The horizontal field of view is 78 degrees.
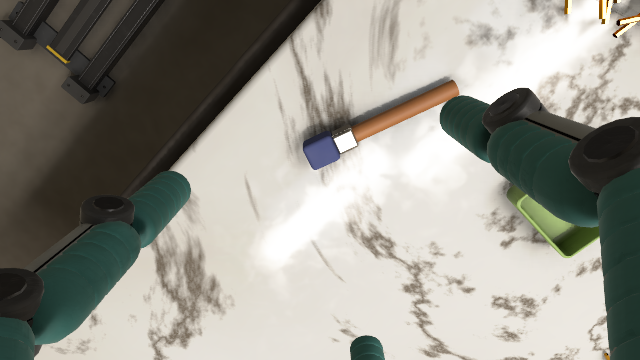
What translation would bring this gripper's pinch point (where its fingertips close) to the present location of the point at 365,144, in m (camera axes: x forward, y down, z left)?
(0.216, -0.055, -0.039)

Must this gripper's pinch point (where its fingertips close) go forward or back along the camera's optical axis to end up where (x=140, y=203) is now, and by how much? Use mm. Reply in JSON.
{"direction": "back", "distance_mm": 37}

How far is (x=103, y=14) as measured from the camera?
3.438 ft

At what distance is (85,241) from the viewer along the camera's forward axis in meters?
0.106

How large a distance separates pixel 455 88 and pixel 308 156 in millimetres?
143

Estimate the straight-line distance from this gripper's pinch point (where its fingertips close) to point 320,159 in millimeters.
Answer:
198

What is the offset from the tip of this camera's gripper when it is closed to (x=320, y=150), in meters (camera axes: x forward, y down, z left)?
(0.191, -0.047, 0.004)

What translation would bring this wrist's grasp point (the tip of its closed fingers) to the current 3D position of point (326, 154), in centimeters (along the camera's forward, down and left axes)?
(19.2, -4.4, -0.1)

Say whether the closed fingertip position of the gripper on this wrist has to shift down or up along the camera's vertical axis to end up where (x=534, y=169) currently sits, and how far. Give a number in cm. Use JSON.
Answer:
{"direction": "up", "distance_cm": 2.3}

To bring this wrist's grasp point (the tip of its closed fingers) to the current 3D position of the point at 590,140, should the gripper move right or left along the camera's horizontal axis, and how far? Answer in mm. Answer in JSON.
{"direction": "right", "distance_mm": 46}

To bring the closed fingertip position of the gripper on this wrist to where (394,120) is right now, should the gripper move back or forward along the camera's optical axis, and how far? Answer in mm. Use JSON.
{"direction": "forward", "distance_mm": 188}

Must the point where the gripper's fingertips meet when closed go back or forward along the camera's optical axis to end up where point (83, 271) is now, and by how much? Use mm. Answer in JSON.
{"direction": "back", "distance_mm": 70}

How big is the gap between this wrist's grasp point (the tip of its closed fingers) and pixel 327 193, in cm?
23.5

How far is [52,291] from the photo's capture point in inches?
3.44

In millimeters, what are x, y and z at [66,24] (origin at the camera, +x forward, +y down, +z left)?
(1034, -409, 668)

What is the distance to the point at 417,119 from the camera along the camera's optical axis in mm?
372

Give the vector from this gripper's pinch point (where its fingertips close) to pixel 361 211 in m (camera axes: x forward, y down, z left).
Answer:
(0.242, 0.012, -0.038)

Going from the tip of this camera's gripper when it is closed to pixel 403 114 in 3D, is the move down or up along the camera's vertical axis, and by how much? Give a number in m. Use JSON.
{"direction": "up", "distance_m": 0.079}
